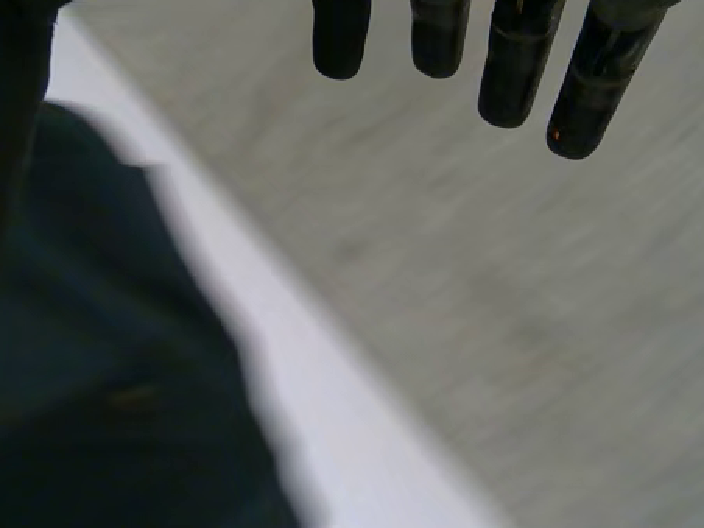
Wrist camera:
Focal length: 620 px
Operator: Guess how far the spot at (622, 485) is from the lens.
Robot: Close to 61.0cm.
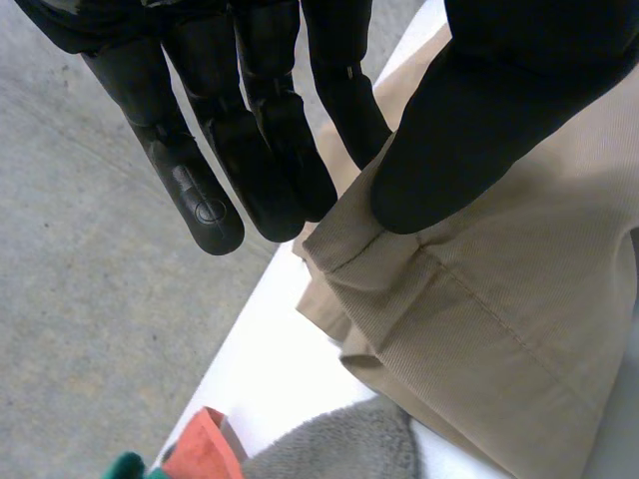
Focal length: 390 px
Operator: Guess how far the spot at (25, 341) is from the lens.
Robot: Close to 55.1cm.
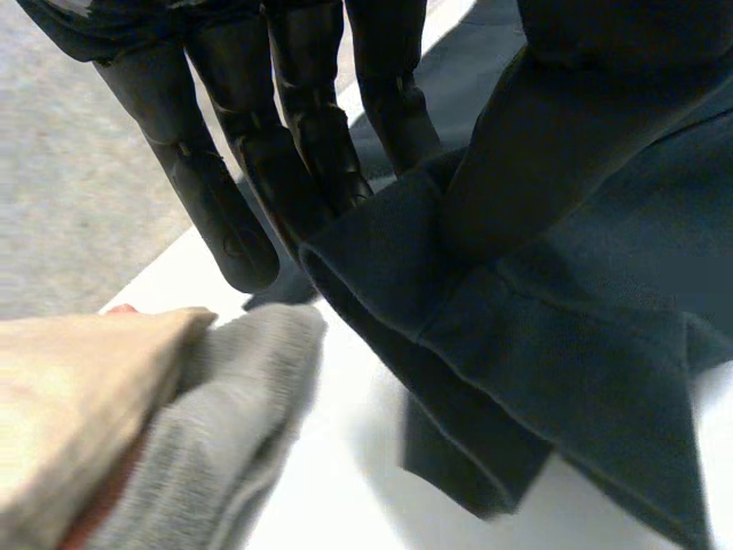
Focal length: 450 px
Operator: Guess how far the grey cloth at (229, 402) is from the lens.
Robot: Close to 21.0cm.
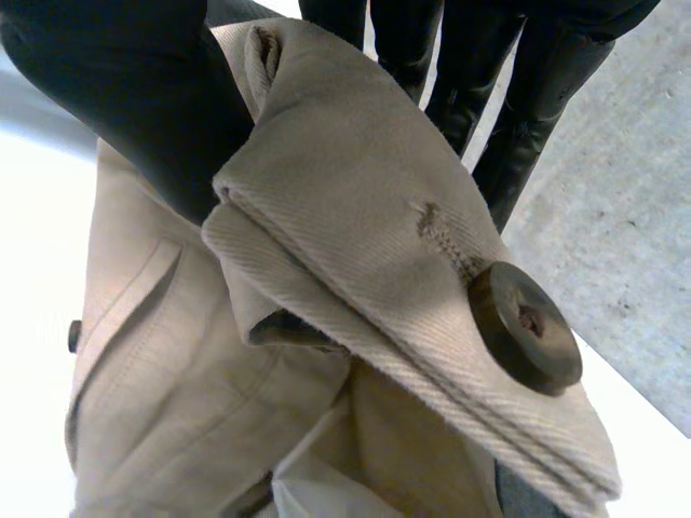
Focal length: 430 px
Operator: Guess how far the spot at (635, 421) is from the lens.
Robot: Close to 51.2cm.
